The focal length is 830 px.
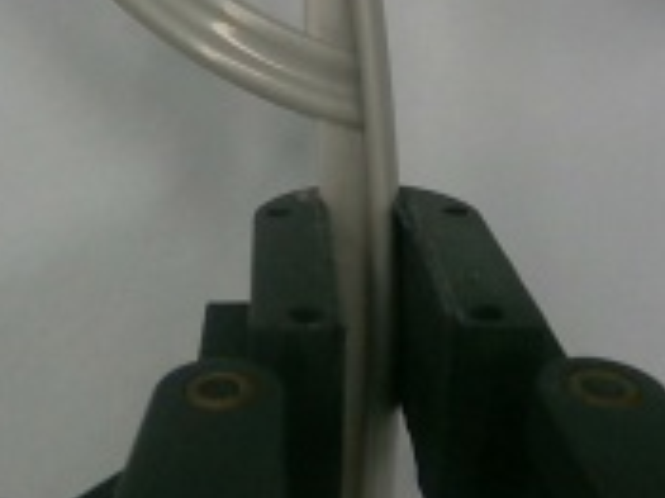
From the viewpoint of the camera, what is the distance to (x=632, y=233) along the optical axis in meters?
0.14

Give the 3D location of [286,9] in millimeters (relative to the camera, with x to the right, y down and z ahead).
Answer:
(-7, -38, 128)

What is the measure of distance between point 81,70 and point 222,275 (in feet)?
0.13

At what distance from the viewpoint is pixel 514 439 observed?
0.08 meters

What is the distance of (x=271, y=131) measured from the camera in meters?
0.12

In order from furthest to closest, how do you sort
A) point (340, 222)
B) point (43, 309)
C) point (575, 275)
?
point (575, 275)
point (43, 309)
point (340, 222)

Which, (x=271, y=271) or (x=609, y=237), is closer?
(x=271, y=271)

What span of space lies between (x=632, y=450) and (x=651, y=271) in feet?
0.28

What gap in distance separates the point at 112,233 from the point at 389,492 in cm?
5.6

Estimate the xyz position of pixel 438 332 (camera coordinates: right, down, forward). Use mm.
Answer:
(10, 8, 81)

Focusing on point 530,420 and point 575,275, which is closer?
point 530,420

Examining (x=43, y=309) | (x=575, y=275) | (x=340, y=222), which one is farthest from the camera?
(x=575, y=275)

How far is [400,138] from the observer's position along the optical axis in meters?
0.14

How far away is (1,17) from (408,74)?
6.6 cm

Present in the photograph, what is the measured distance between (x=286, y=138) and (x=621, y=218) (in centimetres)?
6.4

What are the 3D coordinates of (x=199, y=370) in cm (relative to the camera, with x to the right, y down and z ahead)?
(-1.2, 1.1, 7.3)

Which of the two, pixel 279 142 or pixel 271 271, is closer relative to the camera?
pixel 271 271

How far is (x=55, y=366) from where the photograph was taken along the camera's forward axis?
119mm

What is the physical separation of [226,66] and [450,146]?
0.191 feet

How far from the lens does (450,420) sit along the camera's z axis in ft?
0.26

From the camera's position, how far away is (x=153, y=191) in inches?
4.94

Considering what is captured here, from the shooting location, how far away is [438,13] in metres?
0.14

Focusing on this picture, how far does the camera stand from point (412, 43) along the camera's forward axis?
0.455 feet
